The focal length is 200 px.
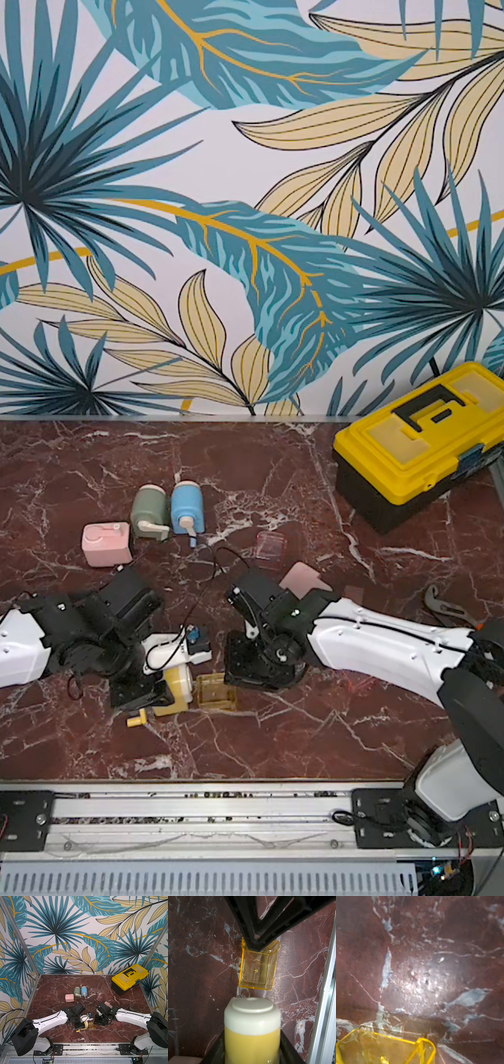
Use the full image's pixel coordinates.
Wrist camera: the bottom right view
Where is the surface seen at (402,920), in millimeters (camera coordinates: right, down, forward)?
(-8, -25, 97)

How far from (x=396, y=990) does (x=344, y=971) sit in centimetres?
3.5

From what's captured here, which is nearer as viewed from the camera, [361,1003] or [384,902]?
[384,902]

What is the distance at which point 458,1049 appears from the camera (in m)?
0.109

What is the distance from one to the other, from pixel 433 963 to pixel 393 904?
31 mm

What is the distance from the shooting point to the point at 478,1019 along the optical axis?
9.9 cm

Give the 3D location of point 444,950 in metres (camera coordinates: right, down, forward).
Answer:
(0.011, -0.012, 0.094)

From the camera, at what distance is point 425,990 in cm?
10.5

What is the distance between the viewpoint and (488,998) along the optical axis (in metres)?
0.094

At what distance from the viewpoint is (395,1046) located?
12.0 cm

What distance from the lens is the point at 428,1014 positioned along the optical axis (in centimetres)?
10.9

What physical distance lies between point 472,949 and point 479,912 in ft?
0.045

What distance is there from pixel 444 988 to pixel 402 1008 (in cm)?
2.8

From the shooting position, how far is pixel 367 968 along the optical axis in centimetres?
11.4

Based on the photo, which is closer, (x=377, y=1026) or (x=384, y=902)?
(x=384, y=902)

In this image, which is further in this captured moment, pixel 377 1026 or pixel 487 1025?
pixel 377 1026

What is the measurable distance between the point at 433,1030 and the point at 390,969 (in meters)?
0.039

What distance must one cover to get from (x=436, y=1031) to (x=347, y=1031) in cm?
6.7

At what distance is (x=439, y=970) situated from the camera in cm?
9.8

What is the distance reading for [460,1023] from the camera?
0.341 feet

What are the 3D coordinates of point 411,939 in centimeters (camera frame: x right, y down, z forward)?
(-0.4, -1.7, 9.8)
